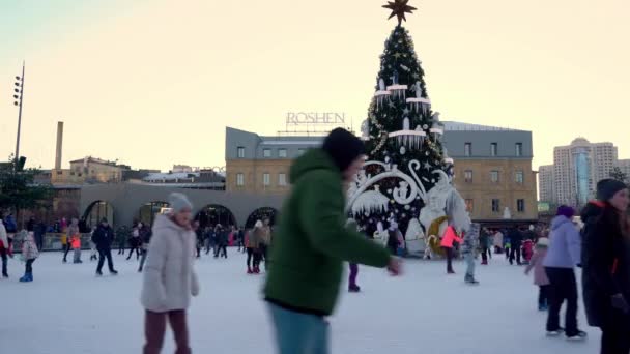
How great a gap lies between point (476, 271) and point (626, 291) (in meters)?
12.9

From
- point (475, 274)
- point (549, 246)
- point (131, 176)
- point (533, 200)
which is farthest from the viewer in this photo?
point (131, 176)

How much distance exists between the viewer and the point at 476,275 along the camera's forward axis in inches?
591

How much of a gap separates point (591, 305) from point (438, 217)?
682 inches

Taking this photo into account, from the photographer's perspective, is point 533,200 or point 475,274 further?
point 533,200

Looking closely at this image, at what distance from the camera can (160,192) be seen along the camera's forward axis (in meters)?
40.7

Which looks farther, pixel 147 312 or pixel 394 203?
pixel 394 203

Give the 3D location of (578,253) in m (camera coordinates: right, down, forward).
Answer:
(2.81, 0.81, 6.06)

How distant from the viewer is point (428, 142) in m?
22.7

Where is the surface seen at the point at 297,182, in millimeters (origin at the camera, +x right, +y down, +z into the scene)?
(-74, 25, 2461)

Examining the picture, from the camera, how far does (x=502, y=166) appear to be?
5281 centimetres

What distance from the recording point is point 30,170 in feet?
106

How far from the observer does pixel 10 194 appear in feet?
101

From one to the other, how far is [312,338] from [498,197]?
175 ft

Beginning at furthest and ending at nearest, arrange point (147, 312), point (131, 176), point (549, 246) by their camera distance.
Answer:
point (131, 176) → point (549, 246) → point (147, 312)

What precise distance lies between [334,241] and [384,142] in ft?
68.8

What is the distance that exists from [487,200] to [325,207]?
174ft

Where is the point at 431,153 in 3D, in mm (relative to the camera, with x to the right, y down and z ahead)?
(4702, -940, 22953)

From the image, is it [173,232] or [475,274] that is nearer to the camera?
[173,232]

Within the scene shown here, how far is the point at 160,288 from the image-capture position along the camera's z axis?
14.0 feet

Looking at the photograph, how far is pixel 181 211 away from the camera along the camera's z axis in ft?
15.0

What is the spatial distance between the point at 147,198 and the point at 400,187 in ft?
76.5

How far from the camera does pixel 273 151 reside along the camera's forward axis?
2153 inches
